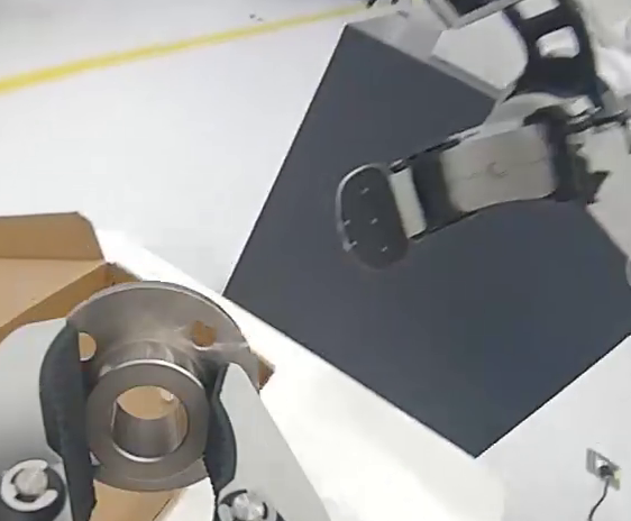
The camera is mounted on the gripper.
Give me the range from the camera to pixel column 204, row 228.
220.7 centimeters or so.
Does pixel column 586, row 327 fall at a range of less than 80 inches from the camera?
Yes
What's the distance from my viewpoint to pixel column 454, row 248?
Approximately 120.5 centimeters.
